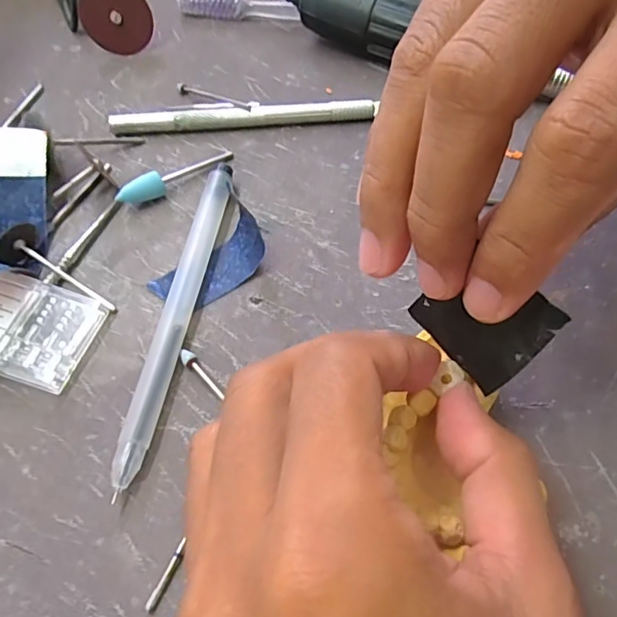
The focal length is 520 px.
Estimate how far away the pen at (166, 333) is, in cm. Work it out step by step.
Opposite edges: (229, 166), (113, 503)
Physical size parallel to the image plane: about 12.4 cm
Apparent size = sqrt((229 - 113)^2 + (503 - 166)^2) = 356 px
Depth = focal length * physical size / apparent size = 520 * 12.4 / 356 = 18.1 cm
